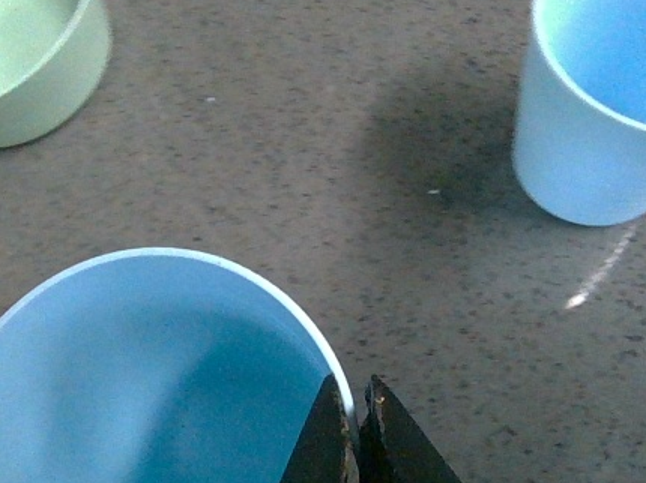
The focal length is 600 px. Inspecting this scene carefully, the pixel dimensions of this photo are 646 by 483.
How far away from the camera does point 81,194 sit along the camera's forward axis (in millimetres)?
256

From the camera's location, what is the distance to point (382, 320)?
0.733 ft

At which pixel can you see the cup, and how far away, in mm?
(107, 444), 142 mm

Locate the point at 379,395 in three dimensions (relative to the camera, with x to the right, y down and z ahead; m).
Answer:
(0.009, 0.024, 0.093)

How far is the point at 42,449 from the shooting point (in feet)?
0.40

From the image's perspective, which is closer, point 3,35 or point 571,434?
point 571,434

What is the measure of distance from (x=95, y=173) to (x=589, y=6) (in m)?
0.20

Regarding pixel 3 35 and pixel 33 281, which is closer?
pixel 33 281

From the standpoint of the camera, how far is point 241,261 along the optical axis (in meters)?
0.24

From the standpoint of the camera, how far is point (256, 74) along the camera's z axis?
270 mm

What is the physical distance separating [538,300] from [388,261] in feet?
0.18

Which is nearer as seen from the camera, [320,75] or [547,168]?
[547,168]

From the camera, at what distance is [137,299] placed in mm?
122

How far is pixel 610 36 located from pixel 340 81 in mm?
105

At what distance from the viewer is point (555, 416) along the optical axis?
0.21m

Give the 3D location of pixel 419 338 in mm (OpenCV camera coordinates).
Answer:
(35, 35, 220)

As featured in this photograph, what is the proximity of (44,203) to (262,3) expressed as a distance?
13.7cm

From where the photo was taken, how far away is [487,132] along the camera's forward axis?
0.812ft
